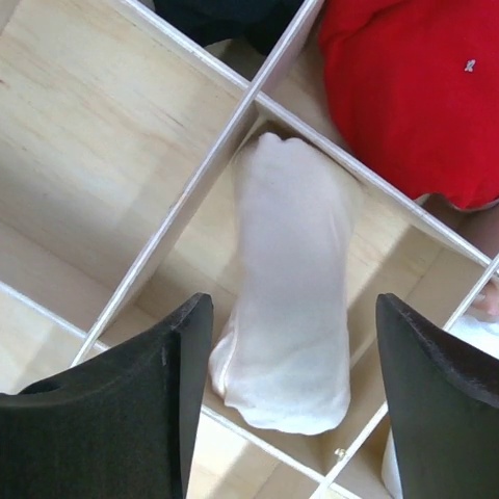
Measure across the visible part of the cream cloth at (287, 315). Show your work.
Physical size ≈ 10.7 cm
Edges: (273, 428), (309, 146)
Apparent size = sqrt((309 - 273)^2 + (428 - 146)^2) = 284 px
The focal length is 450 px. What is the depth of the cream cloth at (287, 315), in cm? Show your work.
Depth = focal length * physical size / apparent size = 450 * 10.7 / 284 = 17.0 cm
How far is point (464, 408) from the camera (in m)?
0.070
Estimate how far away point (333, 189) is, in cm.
16.6
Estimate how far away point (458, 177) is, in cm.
15.7
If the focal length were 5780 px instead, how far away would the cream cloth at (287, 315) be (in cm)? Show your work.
Depth = focal length * physical size / apparent size = 5780 * 10.7 / 284 = 217.8 cm
